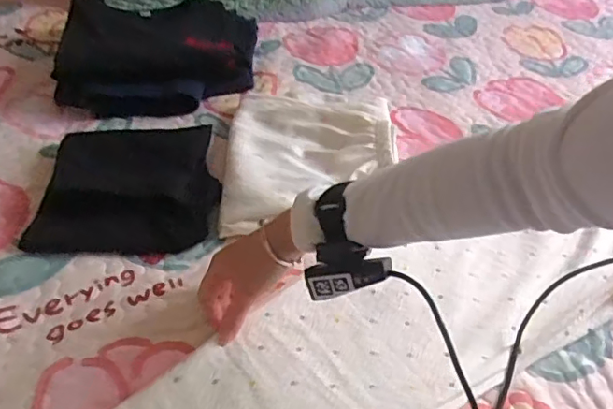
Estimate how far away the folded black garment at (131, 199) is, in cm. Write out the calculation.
Edge pixels: (40, 203), (221, 194)
Physical size ~ 22.4 cm
Size in pixels = sqrt((221 - 40)**2 + (203 - 194)**2) = 181 px
Focal length ~ 530 px
Distance = focal length * physical size / size in pixels = 530 * 22.4 / 181 = 65.6 cm
